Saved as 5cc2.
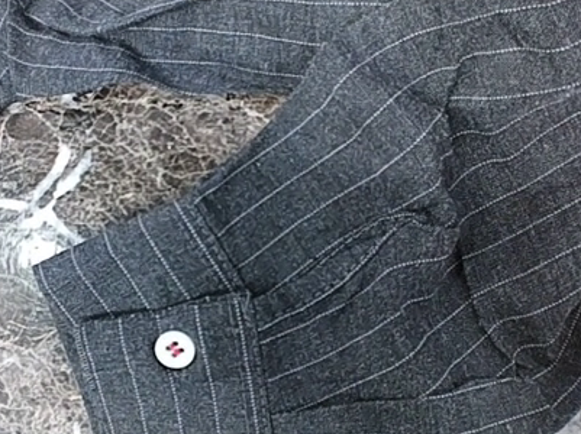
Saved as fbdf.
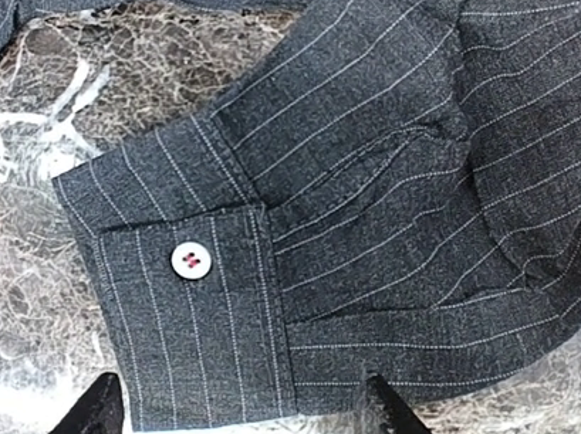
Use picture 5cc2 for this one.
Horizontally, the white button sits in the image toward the left.
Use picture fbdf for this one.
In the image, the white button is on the left.
